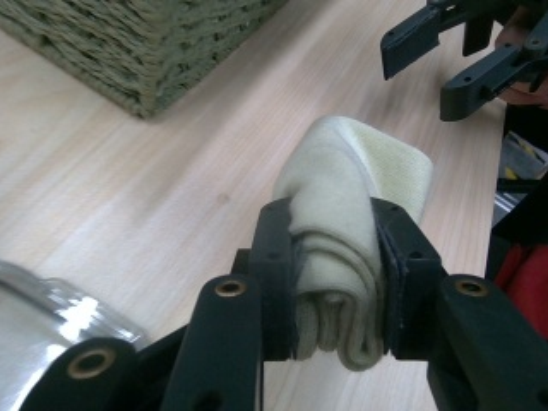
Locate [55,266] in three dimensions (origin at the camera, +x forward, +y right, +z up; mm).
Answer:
(143, -81, -23)

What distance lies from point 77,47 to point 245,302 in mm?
157

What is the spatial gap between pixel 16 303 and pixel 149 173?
7.1 cm

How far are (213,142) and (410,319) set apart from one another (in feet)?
0.471

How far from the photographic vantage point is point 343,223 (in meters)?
0.086

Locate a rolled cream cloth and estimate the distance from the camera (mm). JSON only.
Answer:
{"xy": [343, 232], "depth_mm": 84}

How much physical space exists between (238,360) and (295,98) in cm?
19.8

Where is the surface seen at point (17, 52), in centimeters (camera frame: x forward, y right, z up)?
(18.0, -12.0, 7.2)

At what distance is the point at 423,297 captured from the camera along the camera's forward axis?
0.072m

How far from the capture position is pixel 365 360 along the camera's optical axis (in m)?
0.089

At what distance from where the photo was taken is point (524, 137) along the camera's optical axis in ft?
4.493

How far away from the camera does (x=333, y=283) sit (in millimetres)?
81

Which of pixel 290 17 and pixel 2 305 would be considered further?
pixel 290 17

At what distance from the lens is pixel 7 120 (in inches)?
6.41

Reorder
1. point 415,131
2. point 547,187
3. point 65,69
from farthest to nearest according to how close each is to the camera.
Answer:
point 547,187, point 415,131, point 65,69

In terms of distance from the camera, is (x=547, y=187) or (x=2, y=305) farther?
(x=547, y=187)

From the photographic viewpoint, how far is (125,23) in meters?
0.145

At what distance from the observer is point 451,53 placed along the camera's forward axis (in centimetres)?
32.7
